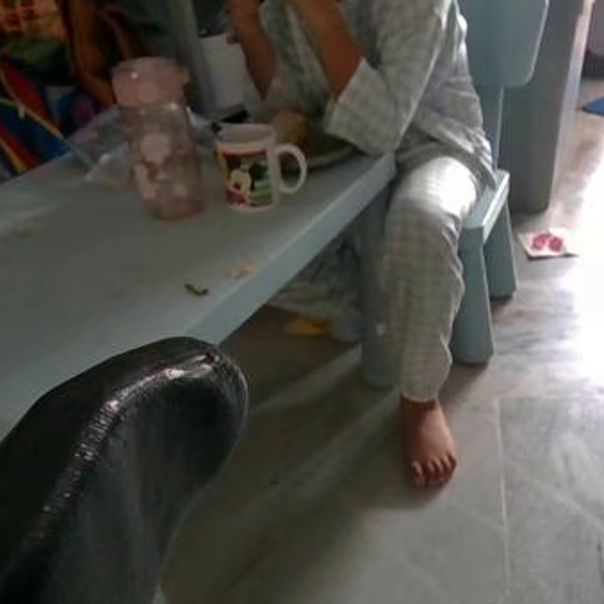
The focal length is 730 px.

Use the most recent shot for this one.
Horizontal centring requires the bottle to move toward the right.
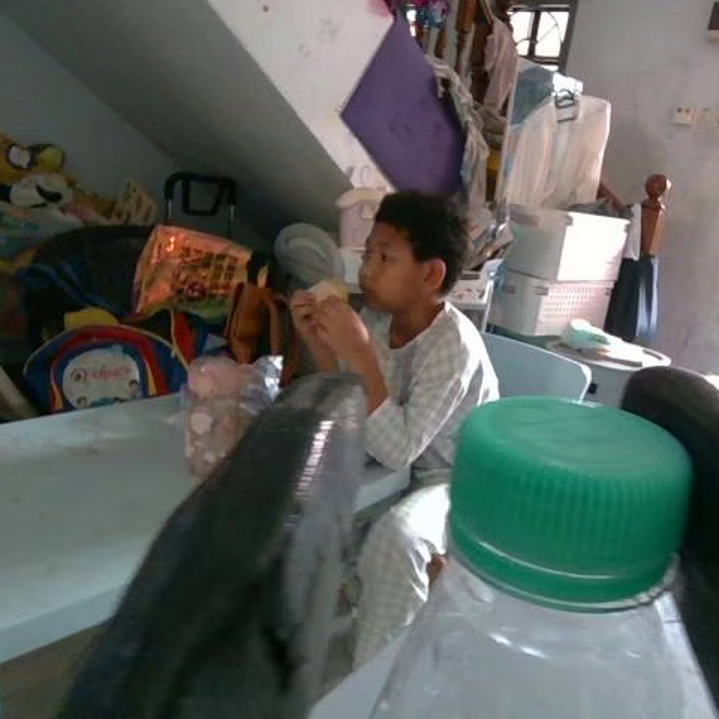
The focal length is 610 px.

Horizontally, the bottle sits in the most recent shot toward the right.
